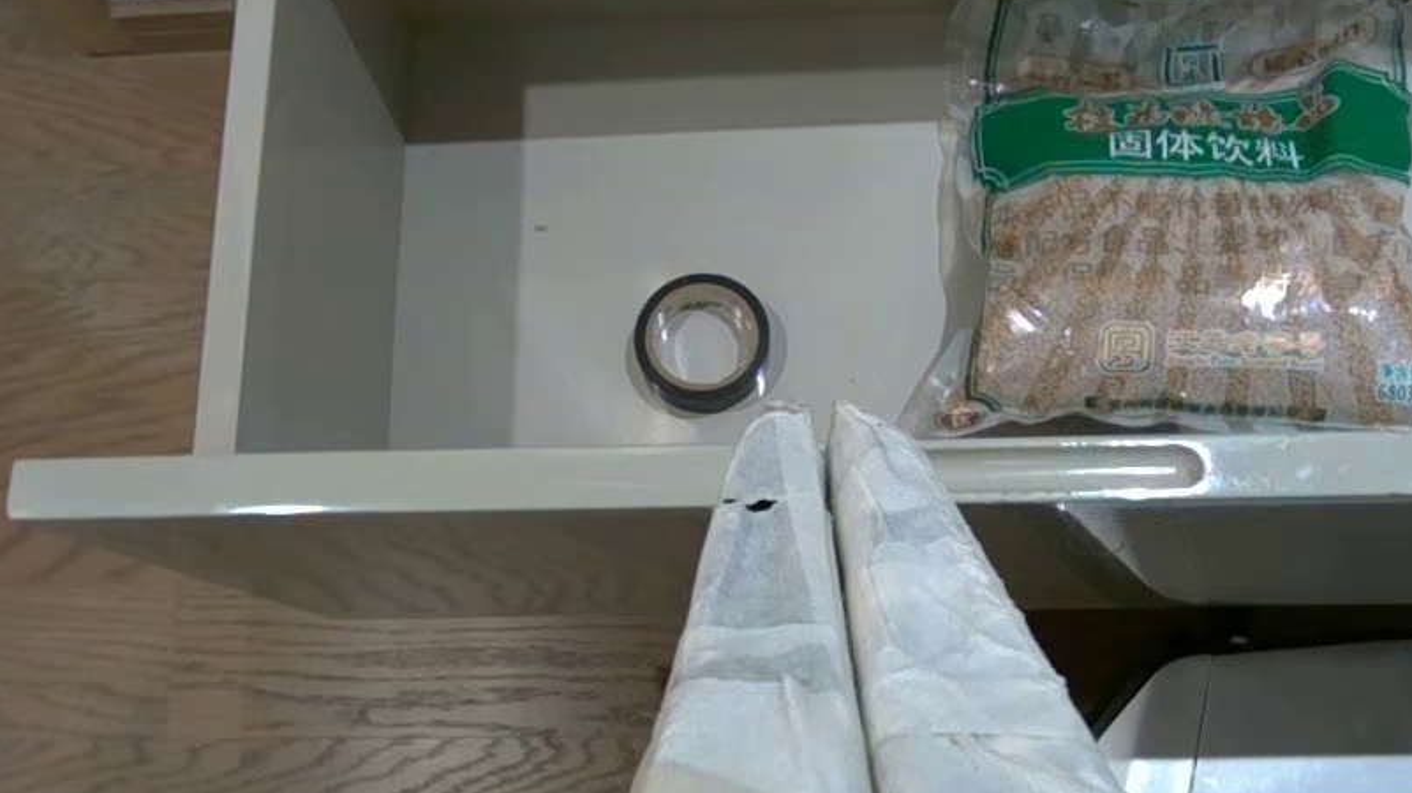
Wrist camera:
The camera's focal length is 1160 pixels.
Operator: Do you know how wide the small black tape roll at (690, 293) is? Roughly is fine.
Robot: 6 centimetres.
